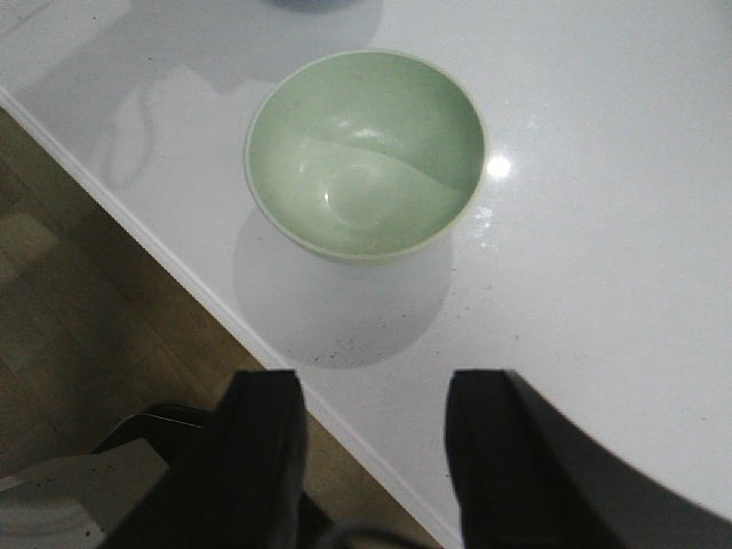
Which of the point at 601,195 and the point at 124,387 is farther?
the point at 124,387

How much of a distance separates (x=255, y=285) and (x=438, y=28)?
0.239m

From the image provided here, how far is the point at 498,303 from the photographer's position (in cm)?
34.0

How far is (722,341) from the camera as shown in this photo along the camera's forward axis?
1.075 feet

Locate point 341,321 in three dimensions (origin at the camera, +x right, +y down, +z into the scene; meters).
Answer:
(-0.013, 0.037, 0.339)

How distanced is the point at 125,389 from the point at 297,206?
1.016m

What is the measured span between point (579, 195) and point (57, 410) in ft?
3.846

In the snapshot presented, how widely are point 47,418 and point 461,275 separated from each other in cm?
113.2

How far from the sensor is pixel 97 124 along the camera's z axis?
398 millimetres

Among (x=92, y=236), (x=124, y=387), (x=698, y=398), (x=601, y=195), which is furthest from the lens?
(x=92, y=236)

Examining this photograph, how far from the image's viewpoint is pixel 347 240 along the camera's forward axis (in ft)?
1.106

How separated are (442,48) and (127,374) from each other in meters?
1.037

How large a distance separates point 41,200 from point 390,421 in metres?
1.332

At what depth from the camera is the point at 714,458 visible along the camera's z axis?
30.4 cm

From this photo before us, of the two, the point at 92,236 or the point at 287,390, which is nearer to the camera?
the point at 287,390

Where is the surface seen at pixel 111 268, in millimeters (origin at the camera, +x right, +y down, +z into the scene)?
(-571, 16, 1291)

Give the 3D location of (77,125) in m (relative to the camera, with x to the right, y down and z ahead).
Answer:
(-0.200, -0.095, 0.398)

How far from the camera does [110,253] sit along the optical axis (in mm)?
1305

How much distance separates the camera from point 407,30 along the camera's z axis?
0.425 meters

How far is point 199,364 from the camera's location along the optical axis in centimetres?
119.9

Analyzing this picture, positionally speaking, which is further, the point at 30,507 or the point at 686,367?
the point at 30,507

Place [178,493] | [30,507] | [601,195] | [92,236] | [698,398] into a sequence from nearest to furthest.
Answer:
1. [178,493]
2. [698,398]
3. [601,195]
4. [30,507]
5. [92,236]

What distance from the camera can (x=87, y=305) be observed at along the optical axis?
49.64 inches
